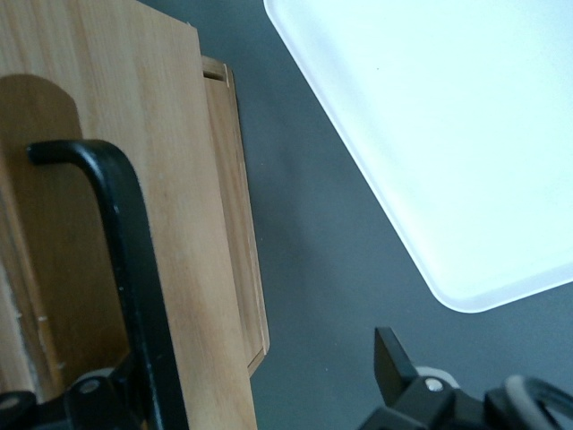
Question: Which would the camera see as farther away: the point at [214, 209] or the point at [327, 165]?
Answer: The point at [327, 165]

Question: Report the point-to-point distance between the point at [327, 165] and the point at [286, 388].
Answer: Around 29.4 cm

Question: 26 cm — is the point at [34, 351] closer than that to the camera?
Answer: Yes

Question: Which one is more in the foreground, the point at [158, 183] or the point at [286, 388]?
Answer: The point at [158, 183]

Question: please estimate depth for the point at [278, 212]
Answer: Around 39.4 cm

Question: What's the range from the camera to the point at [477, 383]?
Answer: Around 35.3 cm

